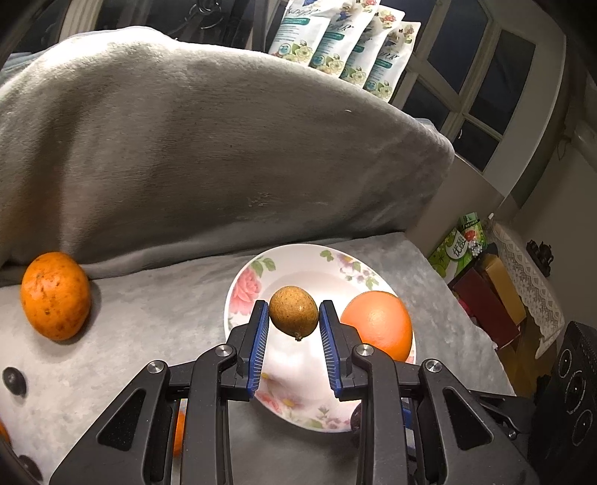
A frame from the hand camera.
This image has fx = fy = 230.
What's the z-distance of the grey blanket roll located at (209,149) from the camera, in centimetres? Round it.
I'd say 15 centimetres.
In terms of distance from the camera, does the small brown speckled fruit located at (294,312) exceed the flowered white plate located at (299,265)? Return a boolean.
false
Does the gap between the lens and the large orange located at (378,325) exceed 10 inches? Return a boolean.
false
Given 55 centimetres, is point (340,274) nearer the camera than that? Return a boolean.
true
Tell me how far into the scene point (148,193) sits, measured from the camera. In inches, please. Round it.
I'd estimate 6 inches.
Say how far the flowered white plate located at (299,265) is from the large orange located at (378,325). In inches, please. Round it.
About 4 inches, straight-line.
